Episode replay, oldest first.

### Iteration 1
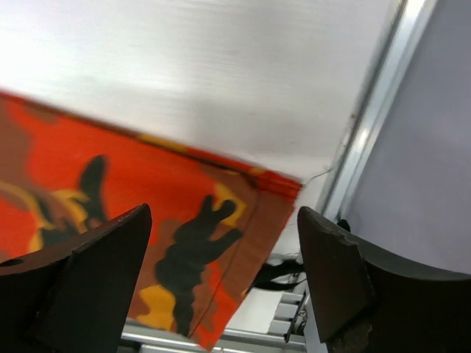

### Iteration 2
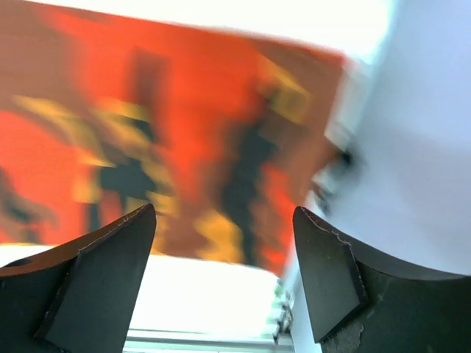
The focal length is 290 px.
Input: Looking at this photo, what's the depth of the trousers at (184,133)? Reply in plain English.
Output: In this image, the depth of the trousers at (184,133) is roughly 21.6 cm.
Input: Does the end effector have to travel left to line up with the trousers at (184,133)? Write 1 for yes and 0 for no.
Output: 1
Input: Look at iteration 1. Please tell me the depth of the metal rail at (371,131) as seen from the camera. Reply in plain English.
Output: The distance between the lens and the metal rail at (371,131) is 20.1 cm.
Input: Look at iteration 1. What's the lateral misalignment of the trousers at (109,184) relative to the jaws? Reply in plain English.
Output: To line the gripper up with the trousers at (109,184), it needs to move 8.1 cm left.
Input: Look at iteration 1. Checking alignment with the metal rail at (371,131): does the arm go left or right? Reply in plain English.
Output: Relative to my fingers, the metal rail at (371,131) is on my right.
